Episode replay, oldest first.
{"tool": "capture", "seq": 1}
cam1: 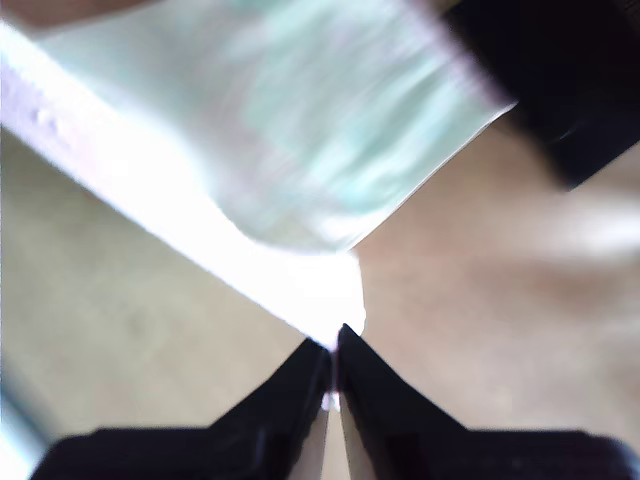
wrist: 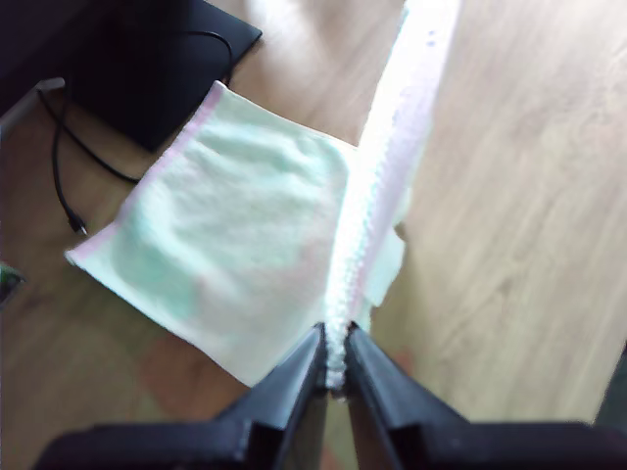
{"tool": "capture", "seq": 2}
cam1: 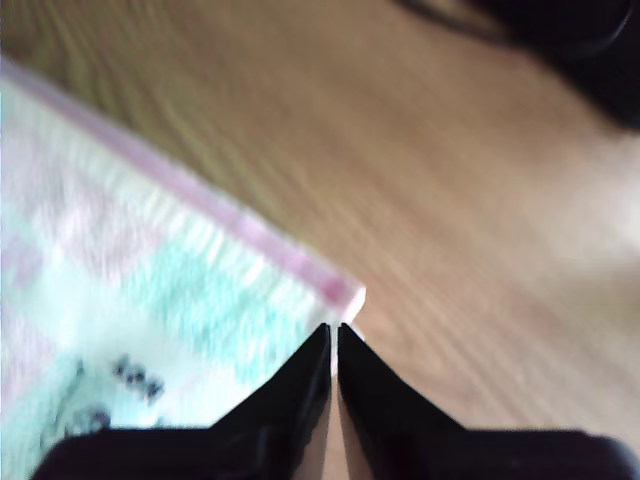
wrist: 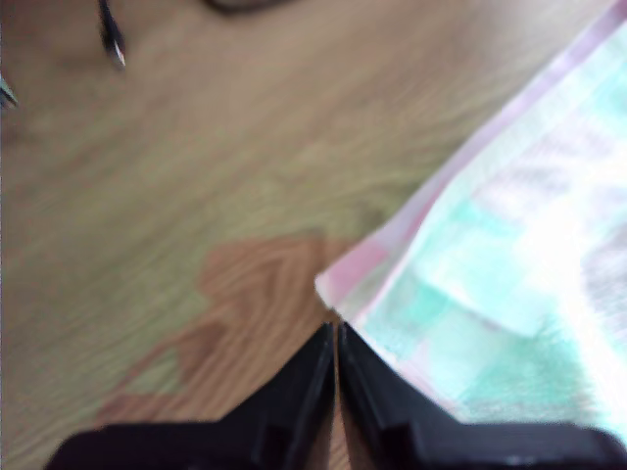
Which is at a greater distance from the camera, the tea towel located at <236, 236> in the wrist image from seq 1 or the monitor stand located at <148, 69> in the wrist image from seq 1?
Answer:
monitor stand
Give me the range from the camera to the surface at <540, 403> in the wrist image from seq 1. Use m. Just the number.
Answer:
0.331
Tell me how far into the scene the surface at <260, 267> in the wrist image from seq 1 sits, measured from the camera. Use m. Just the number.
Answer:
0.391
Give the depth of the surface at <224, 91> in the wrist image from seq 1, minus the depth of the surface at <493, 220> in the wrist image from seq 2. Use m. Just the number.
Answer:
0.260
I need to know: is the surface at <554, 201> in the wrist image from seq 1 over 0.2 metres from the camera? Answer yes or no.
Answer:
Yes
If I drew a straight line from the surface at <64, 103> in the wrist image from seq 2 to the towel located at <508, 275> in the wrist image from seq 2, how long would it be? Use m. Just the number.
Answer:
0.253
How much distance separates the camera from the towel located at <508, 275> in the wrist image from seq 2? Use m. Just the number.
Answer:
0.191
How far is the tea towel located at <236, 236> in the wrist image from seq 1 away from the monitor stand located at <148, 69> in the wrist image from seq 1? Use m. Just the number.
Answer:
0.220
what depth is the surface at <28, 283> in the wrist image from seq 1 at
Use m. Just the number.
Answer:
0.405
